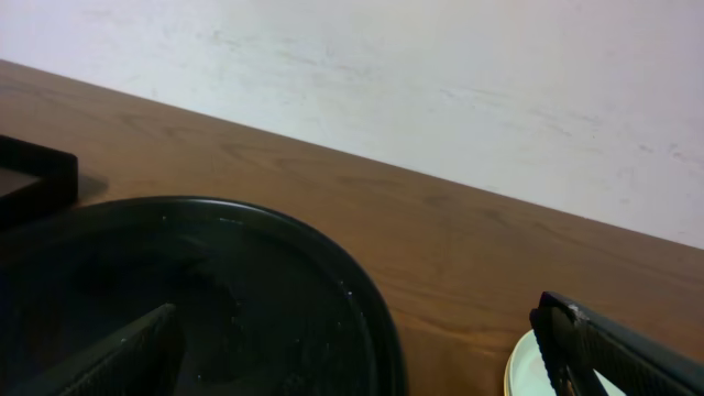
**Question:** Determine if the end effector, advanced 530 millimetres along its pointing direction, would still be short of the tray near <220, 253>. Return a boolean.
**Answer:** false

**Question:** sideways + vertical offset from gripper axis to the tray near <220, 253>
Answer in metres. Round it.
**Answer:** 0.13 metres to the left and 0.13 metres down

